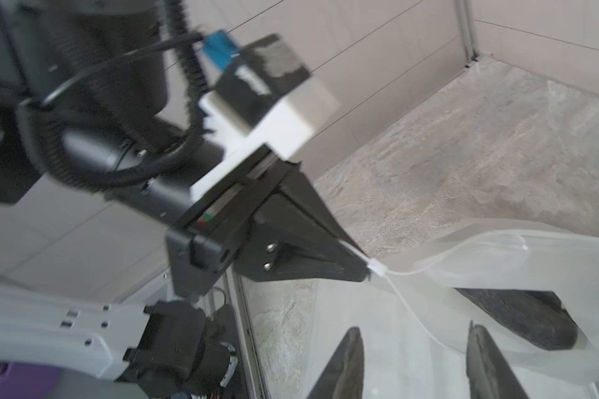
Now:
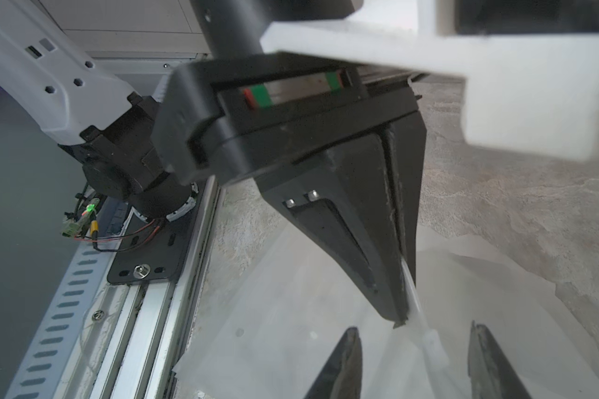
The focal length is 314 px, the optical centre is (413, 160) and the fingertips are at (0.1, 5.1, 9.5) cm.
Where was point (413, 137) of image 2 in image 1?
[298, 181]
